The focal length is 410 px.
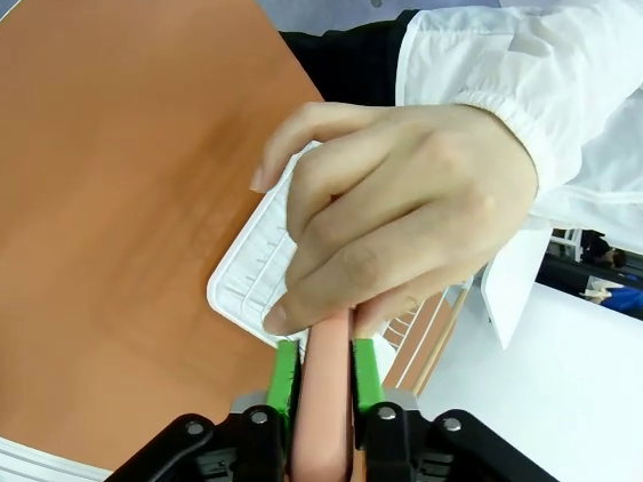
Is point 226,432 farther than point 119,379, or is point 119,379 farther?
point 119,379

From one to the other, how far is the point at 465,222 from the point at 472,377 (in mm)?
1602

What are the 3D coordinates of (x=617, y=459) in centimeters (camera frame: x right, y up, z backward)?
(107.8, -78.1, -107.0)

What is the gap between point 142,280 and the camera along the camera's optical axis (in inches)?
17.22

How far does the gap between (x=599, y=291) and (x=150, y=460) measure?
3.68m

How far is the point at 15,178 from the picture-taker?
31.2cm

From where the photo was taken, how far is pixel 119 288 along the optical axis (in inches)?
16.46

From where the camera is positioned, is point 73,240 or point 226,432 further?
point 73,240

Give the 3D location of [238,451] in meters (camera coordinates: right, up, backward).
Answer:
(-0.020, -0.050, -0.089)

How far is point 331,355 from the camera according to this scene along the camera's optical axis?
0.14 meters

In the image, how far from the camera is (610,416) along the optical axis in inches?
46.01

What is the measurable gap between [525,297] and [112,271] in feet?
5.04

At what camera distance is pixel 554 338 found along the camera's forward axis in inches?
56.64

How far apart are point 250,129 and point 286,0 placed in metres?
1.06

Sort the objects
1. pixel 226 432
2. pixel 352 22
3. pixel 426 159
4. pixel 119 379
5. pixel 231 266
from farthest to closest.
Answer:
pixel 352 22, pixel 231 266, pixel 119 379, pixel 426 159, pixel 226 432

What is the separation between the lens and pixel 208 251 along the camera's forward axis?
49.7 centimetres

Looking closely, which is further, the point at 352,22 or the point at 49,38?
the point at 352,22

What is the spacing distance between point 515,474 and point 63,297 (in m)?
0.43

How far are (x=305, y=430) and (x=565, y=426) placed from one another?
160.1 centimetres

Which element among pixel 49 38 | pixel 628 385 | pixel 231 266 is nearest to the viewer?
pixel 49 38

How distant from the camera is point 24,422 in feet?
1.12

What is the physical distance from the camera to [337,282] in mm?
160

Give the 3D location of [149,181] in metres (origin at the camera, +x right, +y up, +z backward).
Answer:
(-0.187, 0.066, -0.420)
